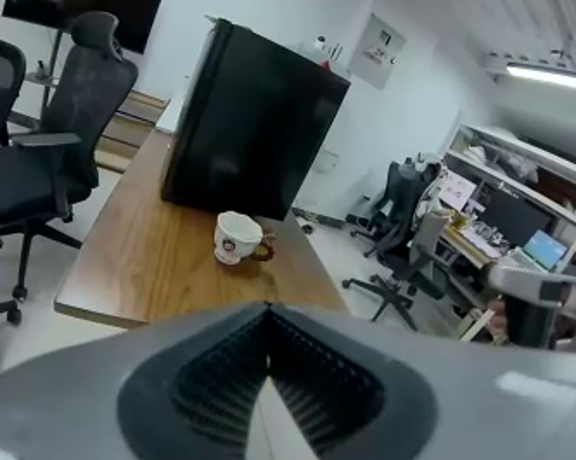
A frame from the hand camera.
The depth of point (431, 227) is 164 centimetres.
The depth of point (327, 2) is 176 centimetres.
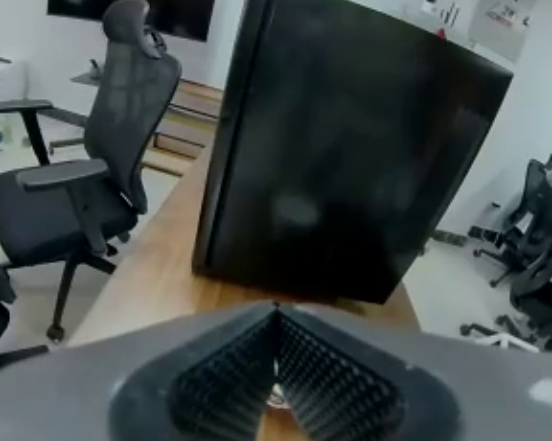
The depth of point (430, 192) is 41 centimetres.
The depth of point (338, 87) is 33 centimetres.
